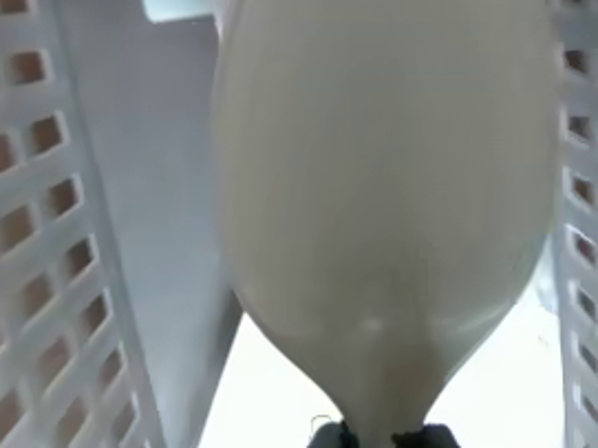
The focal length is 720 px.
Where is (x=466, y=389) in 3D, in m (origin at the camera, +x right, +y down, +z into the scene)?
(0.043, 0.042, 0.178)

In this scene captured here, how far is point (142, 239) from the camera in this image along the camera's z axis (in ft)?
0.56

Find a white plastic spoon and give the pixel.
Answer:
(380, 142)

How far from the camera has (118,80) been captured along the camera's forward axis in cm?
15.9

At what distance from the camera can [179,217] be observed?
0.552 feet

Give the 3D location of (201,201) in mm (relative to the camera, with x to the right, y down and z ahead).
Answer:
(-22, -5, 167)

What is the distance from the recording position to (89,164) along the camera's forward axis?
164 millimetres

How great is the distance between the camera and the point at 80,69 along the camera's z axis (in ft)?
0.52

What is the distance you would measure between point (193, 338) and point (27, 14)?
8.1 cm

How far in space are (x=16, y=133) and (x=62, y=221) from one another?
2.1 centimetres

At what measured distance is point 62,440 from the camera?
13.9 cm

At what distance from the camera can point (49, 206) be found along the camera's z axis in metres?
0.15

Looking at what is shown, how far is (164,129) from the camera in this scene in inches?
6.39

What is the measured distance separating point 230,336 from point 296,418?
0.03 meters
